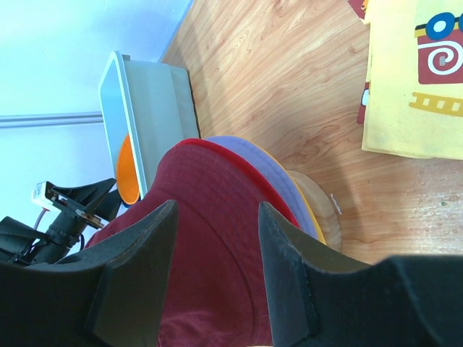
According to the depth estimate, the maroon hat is 21.9 centimetres from the camera.
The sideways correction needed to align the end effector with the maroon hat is 0.4 centimetres to the left.
